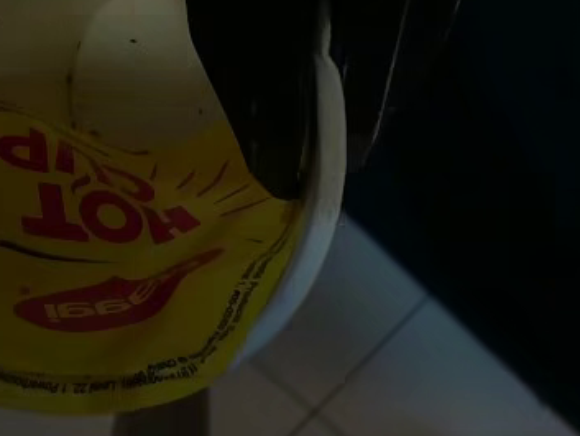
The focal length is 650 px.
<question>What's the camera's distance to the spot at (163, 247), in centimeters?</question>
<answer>The camera is separated from the spot at (163, 247) by 11.5 cm.</answer>
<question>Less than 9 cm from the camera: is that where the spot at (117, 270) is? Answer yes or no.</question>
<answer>no</answer>
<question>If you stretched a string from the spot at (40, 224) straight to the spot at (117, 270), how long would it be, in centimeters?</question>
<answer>The spot at (40, 224) and the spot at (117, 270) are 1.8 cm apart.</answer>
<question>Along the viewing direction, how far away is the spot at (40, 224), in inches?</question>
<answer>Relative to the camera, the spot at (40, 224) sits at a depth of 4.5 in.</answer>
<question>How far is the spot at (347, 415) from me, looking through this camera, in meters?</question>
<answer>From the viewpoint of this photo, the spot at (347, 415) is 0.730 m away.</answer>
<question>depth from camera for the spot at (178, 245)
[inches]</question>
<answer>In camera coordinates, the spot at (178, 245) has a depth of 4.6 in.</answer>
